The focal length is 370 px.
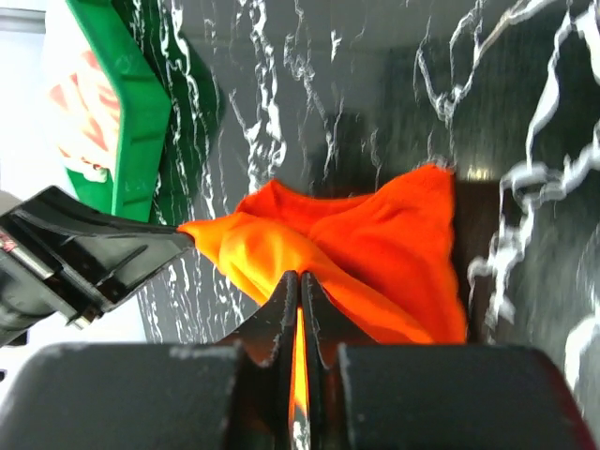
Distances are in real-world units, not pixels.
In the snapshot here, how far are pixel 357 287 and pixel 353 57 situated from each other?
0.484ft

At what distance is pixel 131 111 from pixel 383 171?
303 millimetres

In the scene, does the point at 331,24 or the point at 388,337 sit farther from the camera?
the point at 331,24

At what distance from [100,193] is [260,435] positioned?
2.473 ft

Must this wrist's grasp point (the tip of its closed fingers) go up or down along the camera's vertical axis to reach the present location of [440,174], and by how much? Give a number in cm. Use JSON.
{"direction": "up", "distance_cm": 4.9}

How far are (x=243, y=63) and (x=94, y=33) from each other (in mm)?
237

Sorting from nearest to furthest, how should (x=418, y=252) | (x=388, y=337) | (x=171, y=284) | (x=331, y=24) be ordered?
(x=388, y=337)
(x=418, y=252)
(x=331, y=24)
(x=171, y=284)

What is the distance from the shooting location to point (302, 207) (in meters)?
0.284

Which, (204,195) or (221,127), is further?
(204,195)

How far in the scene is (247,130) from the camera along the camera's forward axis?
0.331 m

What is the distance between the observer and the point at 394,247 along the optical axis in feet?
0.674

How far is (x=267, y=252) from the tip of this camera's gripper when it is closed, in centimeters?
3.9

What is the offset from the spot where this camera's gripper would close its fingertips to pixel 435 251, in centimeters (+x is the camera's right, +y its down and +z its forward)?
(7.4, -0.7, 5.3)

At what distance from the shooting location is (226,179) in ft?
1.252

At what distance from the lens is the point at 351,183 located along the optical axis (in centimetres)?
25.6

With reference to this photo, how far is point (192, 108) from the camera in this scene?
1.304 feet

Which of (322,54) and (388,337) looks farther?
(322,54)

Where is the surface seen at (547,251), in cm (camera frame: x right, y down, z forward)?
(11.7, 1.1, 17.4)

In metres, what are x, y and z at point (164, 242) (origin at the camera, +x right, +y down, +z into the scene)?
(-0.107, 0.010, 0.281)

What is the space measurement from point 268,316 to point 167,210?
0.475 m

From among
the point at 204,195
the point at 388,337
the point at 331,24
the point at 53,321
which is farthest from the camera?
the point at 53,321

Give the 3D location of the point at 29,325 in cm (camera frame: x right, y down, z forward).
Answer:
(-21.5, 7.6, 28.5)

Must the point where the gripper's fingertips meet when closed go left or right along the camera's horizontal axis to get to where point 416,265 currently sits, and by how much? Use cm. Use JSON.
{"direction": "right", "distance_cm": 6.3}

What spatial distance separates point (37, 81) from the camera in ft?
2.118

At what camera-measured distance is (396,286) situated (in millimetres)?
195

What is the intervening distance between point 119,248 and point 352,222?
17.8 centimetres

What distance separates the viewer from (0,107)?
2.041ft
